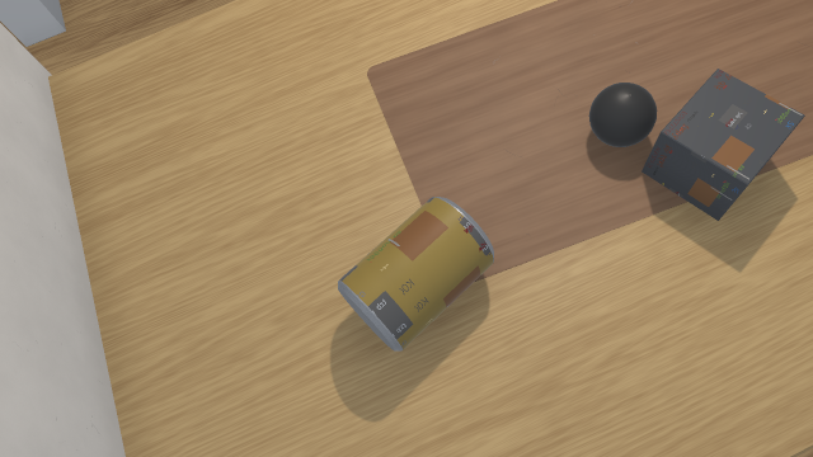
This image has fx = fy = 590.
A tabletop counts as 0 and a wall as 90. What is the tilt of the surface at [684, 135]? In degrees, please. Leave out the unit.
1
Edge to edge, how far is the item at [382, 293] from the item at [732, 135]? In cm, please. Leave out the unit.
16.3
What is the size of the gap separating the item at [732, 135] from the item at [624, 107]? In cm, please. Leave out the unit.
1.3
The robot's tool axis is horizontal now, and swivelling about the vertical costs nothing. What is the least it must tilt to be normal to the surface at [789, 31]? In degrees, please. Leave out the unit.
90
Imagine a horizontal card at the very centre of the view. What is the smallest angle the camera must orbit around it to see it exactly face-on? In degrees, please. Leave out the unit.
26
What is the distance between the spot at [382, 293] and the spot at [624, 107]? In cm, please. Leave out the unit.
25.9
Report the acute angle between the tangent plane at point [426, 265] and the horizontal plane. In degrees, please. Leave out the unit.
21
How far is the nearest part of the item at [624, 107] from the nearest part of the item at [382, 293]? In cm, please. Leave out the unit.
15.0
